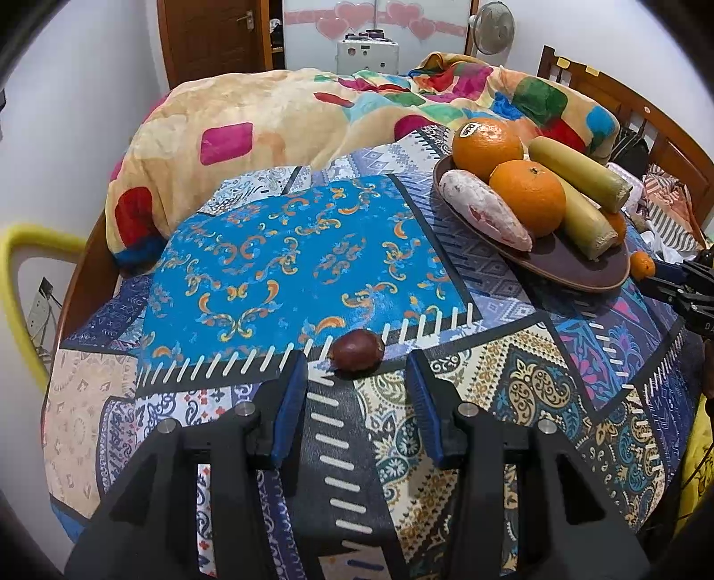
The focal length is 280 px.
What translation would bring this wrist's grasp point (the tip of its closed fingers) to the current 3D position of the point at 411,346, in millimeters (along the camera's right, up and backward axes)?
(27, 5, -3)

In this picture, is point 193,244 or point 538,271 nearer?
point 538,271

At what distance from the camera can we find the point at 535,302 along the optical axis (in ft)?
0.49

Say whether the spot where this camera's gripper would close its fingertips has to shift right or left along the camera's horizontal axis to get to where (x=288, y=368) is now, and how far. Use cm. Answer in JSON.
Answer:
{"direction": "left", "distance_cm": 2.7}

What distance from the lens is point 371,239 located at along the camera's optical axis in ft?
0.59

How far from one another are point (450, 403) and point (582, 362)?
0.11 meters

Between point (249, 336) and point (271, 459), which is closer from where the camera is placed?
point (271, 459)

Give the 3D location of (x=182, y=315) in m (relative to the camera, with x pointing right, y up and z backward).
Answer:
(-0.108, -0.017, -0.143)

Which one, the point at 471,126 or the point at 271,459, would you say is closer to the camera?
the point at 271,459

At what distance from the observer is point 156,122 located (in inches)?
14.44

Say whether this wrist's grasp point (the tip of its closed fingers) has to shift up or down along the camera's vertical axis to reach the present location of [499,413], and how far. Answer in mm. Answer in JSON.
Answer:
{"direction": "down", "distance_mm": 26}

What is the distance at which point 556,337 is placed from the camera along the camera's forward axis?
0.13 m

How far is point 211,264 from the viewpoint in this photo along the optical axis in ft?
0.55

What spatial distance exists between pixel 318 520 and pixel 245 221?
0.19 meters

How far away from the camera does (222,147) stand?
354 millimetres

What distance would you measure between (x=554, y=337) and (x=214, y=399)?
19.0 cm

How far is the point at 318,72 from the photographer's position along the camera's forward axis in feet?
2.19

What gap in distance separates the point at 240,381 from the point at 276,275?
0.07 m

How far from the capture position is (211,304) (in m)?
0.15

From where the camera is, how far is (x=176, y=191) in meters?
0.37

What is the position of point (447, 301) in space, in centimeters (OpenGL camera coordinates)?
(5.1, -0.8, -15.0)

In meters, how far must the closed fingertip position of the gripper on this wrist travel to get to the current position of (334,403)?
0.03

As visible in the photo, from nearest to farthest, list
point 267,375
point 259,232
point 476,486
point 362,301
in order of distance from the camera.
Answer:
point 476,486 < point 267,375 < point 362,301 < point 259,232

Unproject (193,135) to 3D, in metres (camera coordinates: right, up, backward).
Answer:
(-0.288, 0.265, -0.361)

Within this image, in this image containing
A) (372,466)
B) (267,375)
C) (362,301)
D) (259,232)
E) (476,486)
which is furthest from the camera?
(259,232)

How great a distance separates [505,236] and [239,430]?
0.15 metres

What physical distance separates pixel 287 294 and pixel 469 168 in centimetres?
17.8
